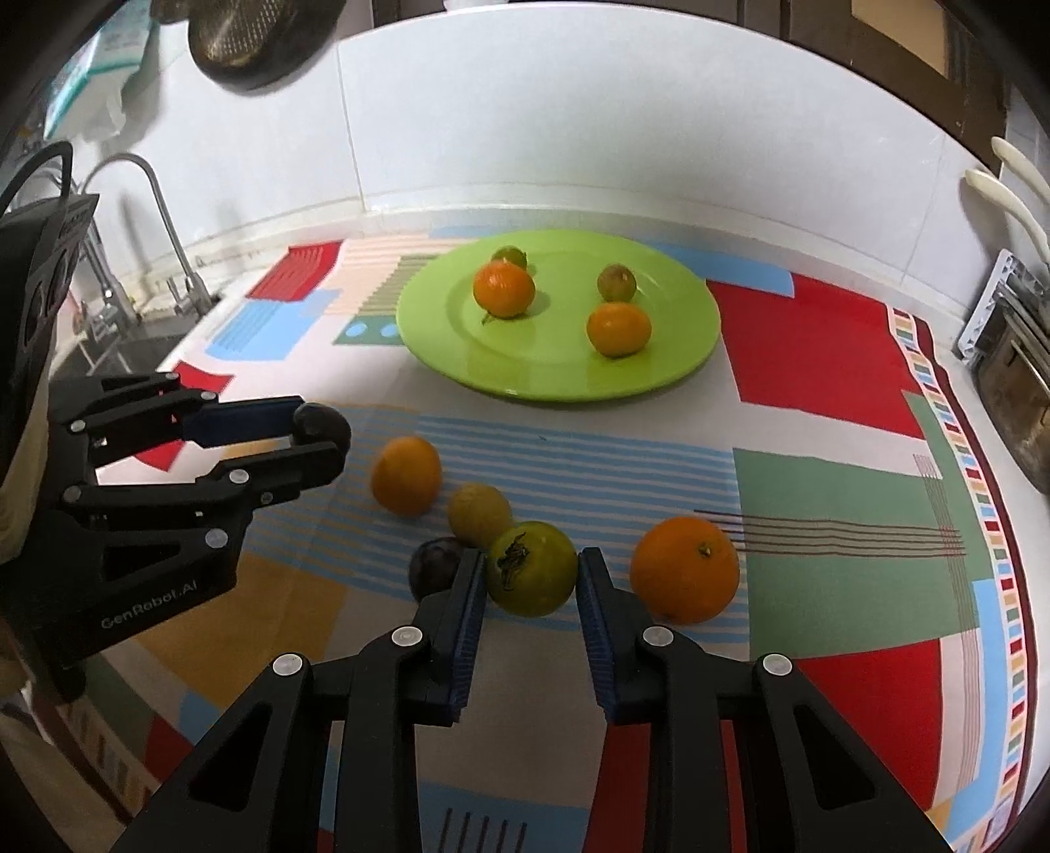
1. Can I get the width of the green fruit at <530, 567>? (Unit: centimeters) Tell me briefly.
Measured across, the green fruit at <530, 567> comes to 2.6cm.
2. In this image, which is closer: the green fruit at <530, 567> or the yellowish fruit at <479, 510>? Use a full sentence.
In this photo, of the green fruit at <530, 567> and the yellowish fruit at <479, 510>, the one closer to the camera is the green fruit.
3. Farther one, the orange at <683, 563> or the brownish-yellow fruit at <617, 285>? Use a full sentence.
Comparing how far the orange at <683, 563> and the brownish-yellow fruit at <617, 285> are from the camera, the farther is the brownish-yellow fruit.
